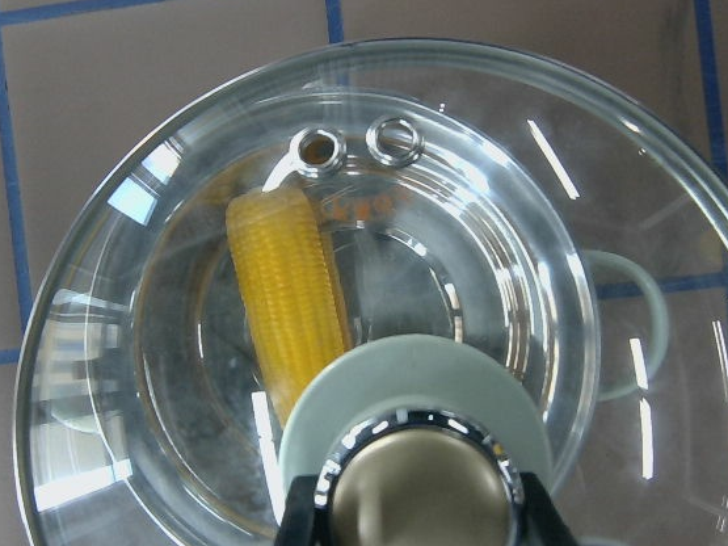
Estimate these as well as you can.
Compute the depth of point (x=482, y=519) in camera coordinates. 5.1 inches
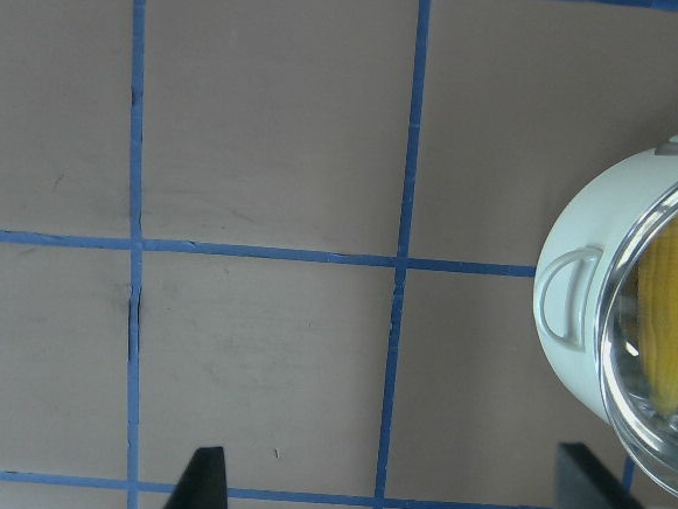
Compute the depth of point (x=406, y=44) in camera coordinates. 18.1 inches
